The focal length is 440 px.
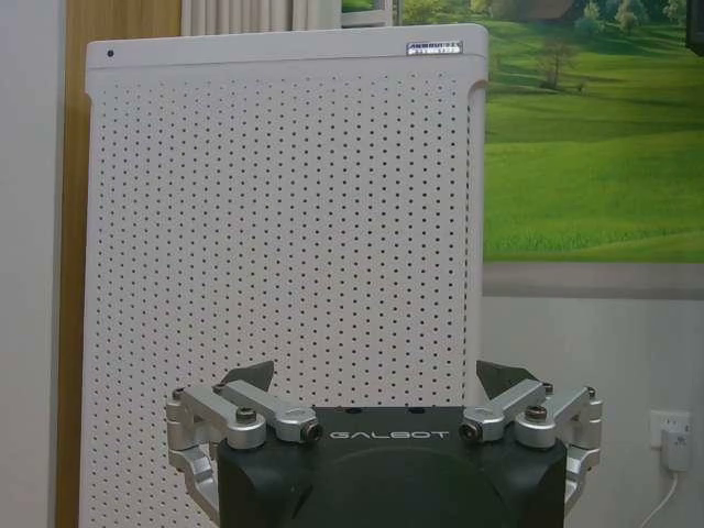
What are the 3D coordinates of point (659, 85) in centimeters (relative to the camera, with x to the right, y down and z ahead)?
(71.4, -43.1, 99.5)

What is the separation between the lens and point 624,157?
1005 millimetres

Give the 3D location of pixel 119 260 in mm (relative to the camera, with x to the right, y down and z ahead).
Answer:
(-321, -14, 595)

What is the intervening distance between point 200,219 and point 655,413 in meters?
1.07

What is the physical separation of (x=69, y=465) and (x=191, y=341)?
331 millimetres

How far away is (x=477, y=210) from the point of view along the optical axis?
0.55 meters

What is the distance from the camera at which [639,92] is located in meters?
1.00

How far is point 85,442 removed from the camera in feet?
1.97

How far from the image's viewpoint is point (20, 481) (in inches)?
26.08

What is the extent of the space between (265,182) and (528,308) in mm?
740

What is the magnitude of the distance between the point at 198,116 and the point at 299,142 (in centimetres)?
14.7

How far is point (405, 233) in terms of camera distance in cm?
54.6

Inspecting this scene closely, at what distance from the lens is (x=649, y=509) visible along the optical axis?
0.99 m

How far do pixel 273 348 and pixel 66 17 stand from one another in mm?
614

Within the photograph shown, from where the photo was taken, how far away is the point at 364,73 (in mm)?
558

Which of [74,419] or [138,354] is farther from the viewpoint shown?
[74,419]

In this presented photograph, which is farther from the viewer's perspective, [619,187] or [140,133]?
[619,187]

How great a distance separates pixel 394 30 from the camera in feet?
1.83

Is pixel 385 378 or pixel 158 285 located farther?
pixel 158 285

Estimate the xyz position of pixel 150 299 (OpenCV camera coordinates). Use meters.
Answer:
(-0.275, 0.040, 0.588)

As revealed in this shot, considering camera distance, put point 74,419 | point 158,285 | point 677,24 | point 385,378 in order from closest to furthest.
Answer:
point 385,378, point 158,285, point 74,419, point 677,24

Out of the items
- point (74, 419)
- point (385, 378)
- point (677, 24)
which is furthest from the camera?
point (677, 24)

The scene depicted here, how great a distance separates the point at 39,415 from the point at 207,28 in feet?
2.84
